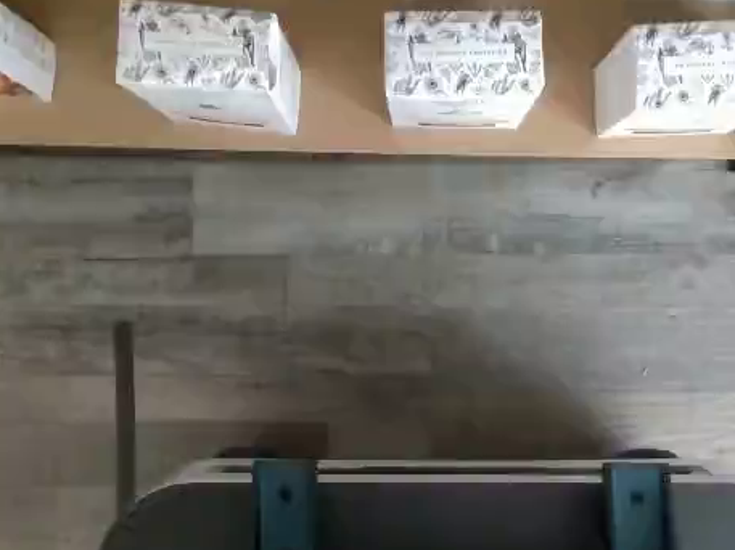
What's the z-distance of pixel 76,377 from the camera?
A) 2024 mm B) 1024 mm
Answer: B
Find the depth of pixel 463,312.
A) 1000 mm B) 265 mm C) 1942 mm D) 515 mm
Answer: A
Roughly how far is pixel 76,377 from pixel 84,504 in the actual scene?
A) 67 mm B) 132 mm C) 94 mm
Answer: B
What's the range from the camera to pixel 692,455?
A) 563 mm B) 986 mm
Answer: B
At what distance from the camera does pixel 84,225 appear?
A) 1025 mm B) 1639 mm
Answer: A
